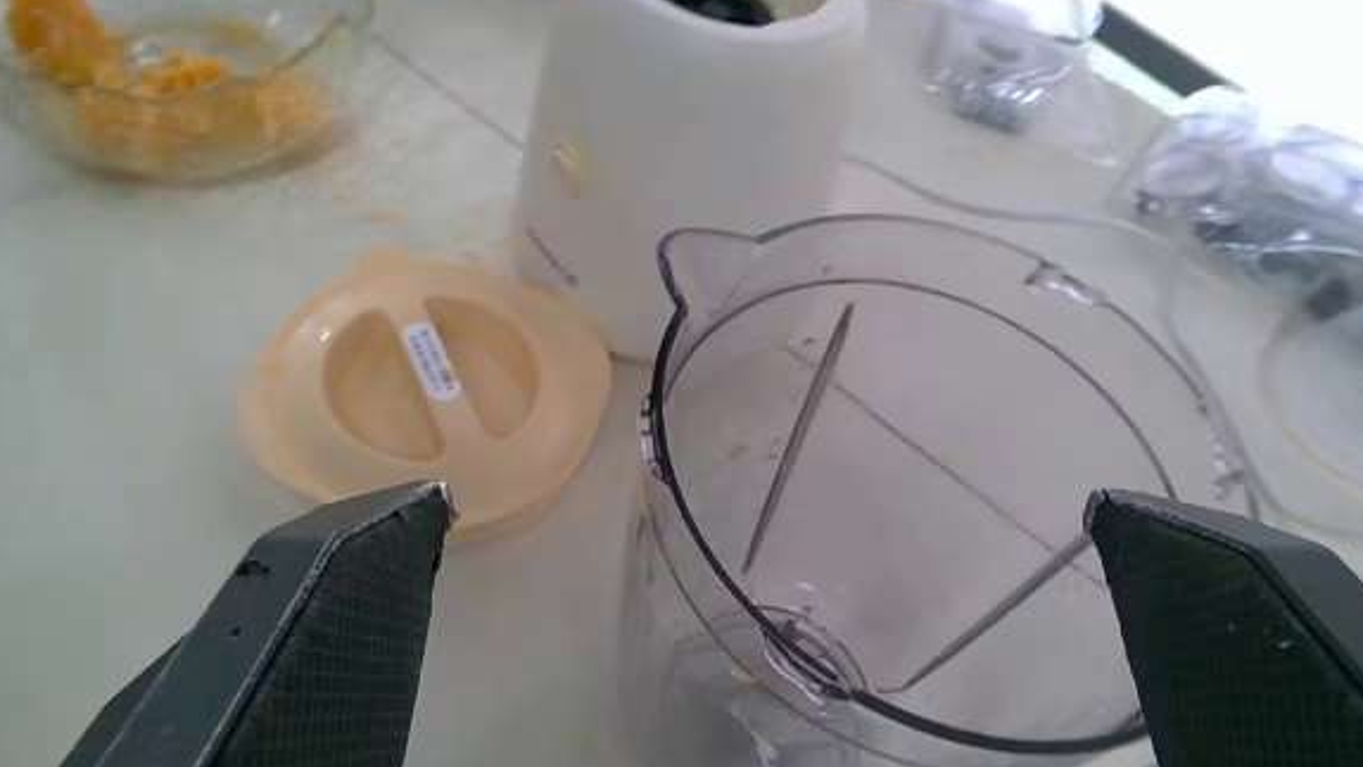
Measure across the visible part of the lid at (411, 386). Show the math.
Real span ≈ 12.1 cm
Edges: (284, 328), (577, 463)
Span in the image = √((577 − 284)² + (463 − 328)²) = 323 px
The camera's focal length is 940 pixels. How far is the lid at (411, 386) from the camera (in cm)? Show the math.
Distance from the camera = focal length × real span ÷ span in the image = 940 × 12.1 ÷ 323 = 35.2 cm
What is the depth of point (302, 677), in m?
0.066
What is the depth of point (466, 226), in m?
0.429
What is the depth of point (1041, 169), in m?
0.564
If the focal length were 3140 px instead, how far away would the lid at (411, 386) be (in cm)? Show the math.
Distance from the camera = focal length × real span ÷ span in the image = 3140 × 12.1 ÷ 323 = 117.6 cm
